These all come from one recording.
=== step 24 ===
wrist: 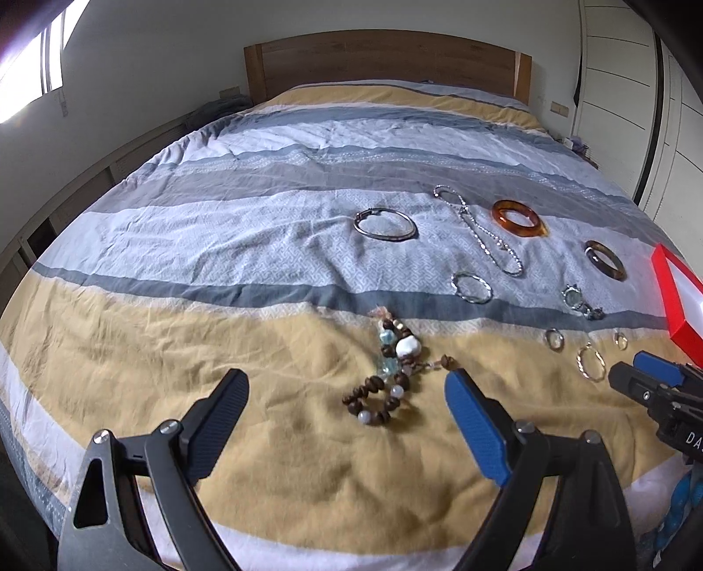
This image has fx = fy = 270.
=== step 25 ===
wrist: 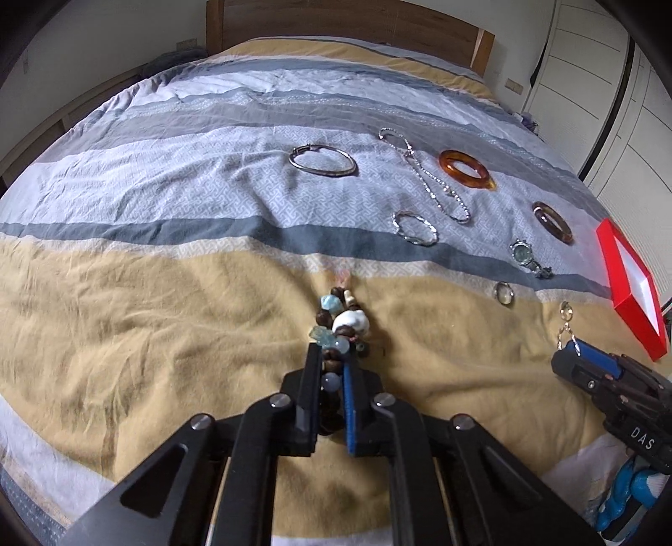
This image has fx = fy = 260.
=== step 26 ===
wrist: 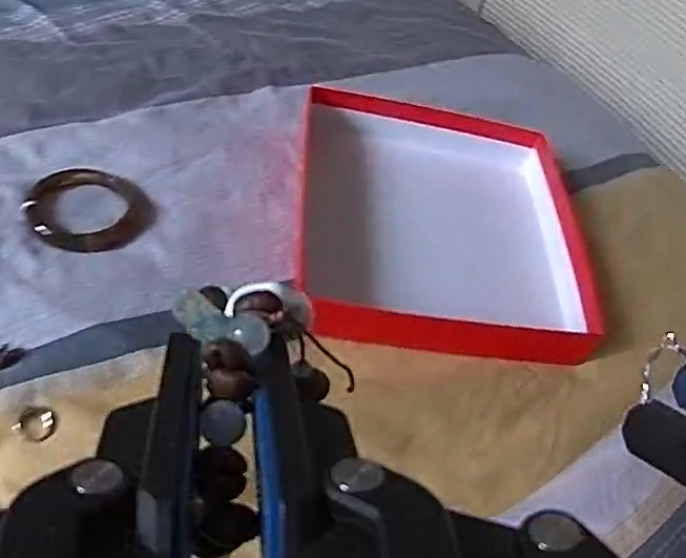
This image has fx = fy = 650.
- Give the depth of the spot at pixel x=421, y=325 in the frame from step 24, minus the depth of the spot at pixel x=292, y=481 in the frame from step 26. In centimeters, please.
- 11.6 centimetres.
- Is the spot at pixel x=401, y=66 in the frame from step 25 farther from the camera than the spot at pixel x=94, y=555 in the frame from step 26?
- Yes.
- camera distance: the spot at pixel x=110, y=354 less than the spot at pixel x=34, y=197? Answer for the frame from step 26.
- Yes.
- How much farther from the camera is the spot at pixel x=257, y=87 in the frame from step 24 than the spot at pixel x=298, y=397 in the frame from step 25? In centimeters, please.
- 123.9 centimetres.
